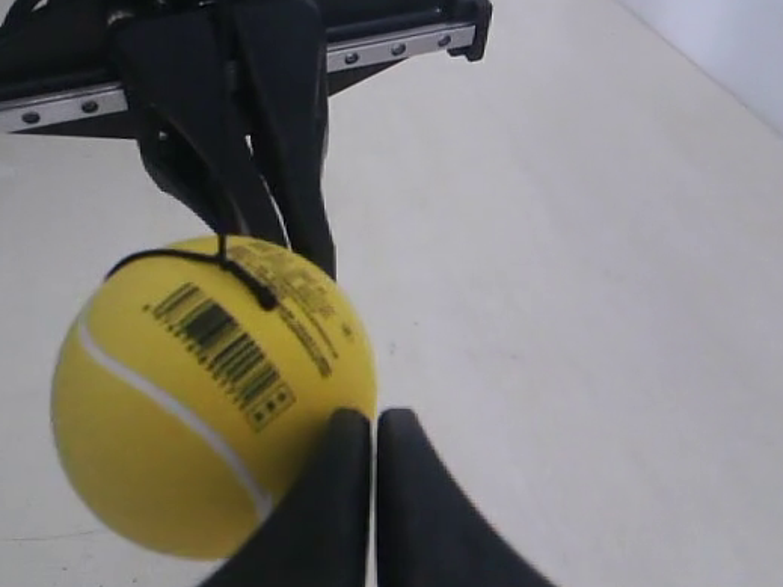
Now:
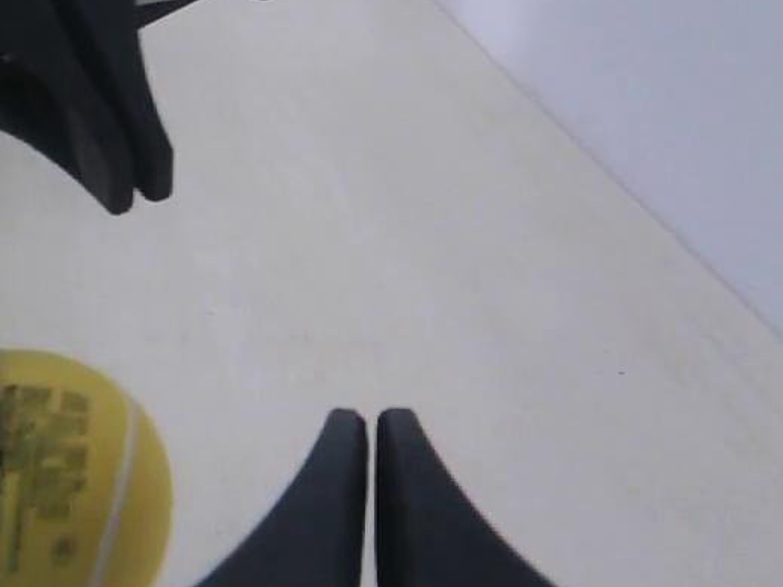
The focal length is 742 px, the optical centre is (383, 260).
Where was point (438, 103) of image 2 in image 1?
[635, 113]
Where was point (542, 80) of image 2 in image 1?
[753, 85]
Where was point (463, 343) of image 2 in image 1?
[674, 364]
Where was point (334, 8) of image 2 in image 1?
[522, 22]
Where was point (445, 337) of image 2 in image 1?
[653, 356]
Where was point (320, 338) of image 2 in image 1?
[519, 351]
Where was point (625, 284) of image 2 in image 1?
out of view
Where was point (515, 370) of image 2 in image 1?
[734, 396]
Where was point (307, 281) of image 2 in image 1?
[503, 293]
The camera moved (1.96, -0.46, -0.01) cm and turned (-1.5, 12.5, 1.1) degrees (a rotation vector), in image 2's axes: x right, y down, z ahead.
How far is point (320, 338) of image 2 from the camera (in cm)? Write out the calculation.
In image 1: (519, 351)
Lens distortion: small
Corrected for the turn = (519, 351) rotated by (1.5, -12.5, -1.1) degrees = (357, 329)
Shift in x = 357 - 320 = 37 px
Pixels from centre = 357 - 383 = -26 px
Depth = (focal length * move right - pixels from centre * move ahead) / shift = (742 * 1.96 - (-26) * (-0.01)) / 37 = (1454.32 - 0.26) / 37 = 1454.06 / 37 = 39.3 cm
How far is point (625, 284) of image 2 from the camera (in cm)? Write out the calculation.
In image 1: out of view, so can't triangulate
Estimated depth ~ 49.7 cm
